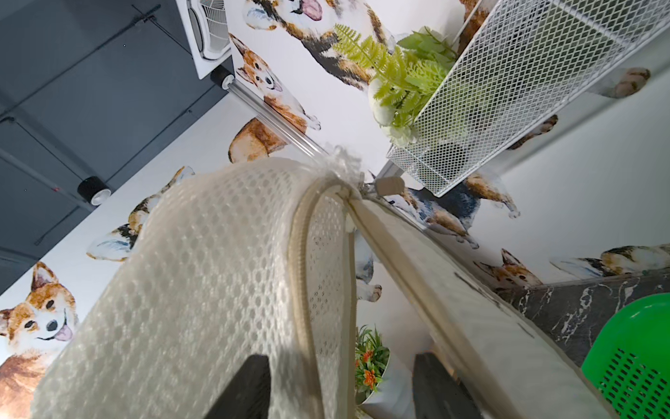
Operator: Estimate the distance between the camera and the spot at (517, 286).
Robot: About 836 mm.
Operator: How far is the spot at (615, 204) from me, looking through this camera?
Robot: About 494 mm.
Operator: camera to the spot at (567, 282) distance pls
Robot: About 699 mm.
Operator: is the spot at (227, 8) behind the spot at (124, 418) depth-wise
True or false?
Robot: True.
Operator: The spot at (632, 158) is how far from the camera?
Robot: About 428 mm.
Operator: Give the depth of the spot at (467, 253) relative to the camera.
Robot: About 873 mm.
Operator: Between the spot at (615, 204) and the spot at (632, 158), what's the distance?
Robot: About 93 mm.
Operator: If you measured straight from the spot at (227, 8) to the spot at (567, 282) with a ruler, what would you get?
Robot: About 952 mm.
